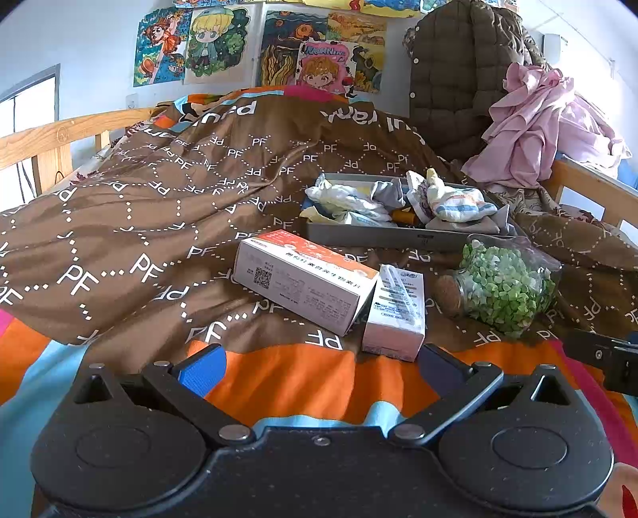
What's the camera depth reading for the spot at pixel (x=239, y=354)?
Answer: approx. 21.1 centimetres
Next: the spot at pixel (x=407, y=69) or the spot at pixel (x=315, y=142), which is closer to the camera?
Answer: the spot at pixel (x=315, y=142)
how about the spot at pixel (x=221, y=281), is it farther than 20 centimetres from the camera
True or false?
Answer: true
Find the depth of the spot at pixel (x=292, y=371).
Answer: approx. 19.7 centimetres
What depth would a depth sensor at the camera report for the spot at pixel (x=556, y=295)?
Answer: approx. 30.2 centimetres
